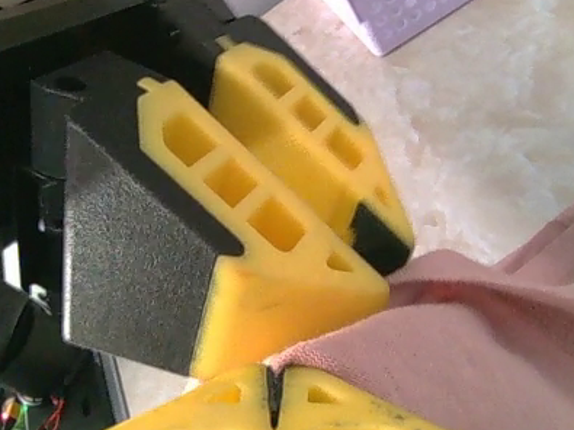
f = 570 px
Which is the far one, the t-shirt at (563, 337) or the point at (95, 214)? t-shirt at (563, 337)
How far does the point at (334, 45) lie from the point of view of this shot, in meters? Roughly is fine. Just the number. 0.56
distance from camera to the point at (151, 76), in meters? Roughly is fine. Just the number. 0.11
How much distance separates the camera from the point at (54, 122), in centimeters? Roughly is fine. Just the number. 10
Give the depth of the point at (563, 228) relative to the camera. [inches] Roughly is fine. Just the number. 13
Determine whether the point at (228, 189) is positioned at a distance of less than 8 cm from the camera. no
